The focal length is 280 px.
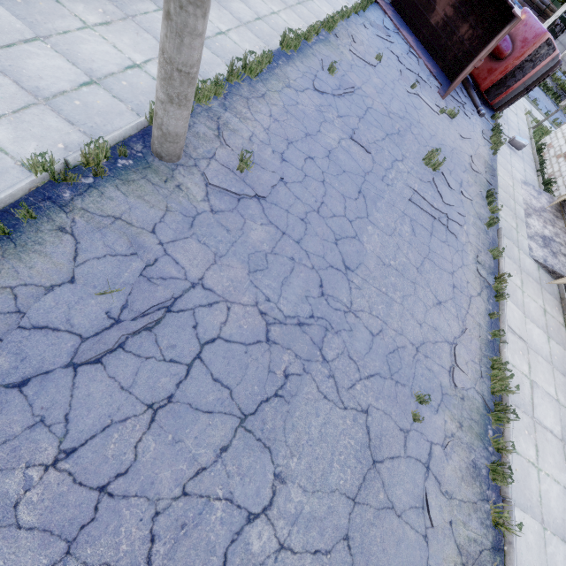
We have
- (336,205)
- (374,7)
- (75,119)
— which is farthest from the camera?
(374,7)

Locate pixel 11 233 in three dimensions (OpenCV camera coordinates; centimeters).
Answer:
(-322, -58, 336)

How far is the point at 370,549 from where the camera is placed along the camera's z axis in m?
3.72

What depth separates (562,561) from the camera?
5.09 meters

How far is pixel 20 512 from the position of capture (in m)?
2.54

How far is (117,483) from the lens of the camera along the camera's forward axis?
290 centimetres

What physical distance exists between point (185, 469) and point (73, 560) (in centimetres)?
109

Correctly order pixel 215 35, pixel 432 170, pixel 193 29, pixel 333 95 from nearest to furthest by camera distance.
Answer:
pixel 193 29, pixel 215 35, pixel 333 95, pixel 432 170

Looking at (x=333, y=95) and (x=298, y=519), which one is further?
(x=333, y=95)

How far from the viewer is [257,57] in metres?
6.75

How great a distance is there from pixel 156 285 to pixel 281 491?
3108 mm

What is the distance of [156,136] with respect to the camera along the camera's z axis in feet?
14.4

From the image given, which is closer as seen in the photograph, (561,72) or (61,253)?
(61,253)

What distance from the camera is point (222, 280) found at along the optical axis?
170 inches

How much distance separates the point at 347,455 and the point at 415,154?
887 centimetres

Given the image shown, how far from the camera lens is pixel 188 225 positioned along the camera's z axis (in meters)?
4.45

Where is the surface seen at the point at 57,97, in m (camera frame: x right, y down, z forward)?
(-3.44, -2.83, 4.33)

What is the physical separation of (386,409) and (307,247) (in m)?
3.13

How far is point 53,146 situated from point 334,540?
650 centimetres

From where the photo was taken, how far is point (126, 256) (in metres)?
3.78

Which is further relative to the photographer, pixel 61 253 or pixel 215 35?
pixel 215 35

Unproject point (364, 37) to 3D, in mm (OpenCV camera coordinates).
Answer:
(3279, -9837, 11344)

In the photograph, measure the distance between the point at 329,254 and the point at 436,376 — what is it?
3.17m
